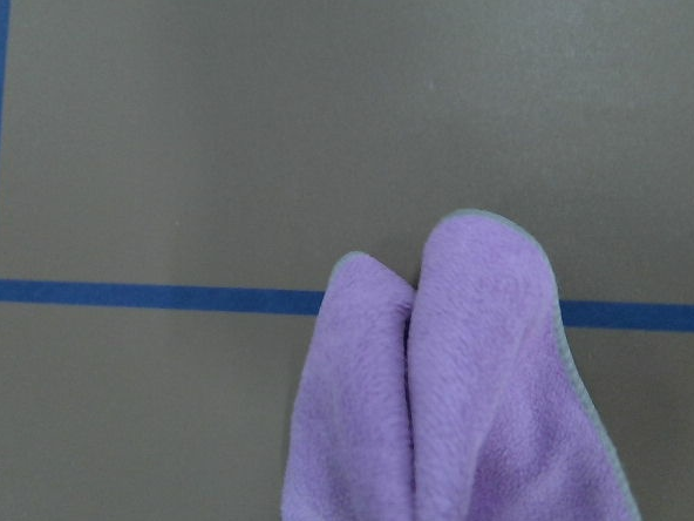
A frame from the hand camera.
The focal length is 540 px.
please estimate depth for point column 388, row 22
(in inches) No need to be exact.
9 in
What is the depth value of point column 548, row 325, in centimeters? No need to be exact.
19 cm
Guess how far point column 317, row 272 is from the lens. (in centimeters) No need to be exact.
22 cm
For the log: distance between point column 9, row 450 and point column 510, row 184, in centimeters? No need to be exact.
24 cm
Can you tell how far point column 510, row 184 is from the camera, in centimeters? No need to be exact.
21 cm
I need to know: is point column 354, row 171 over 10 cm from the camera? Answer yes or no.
yes
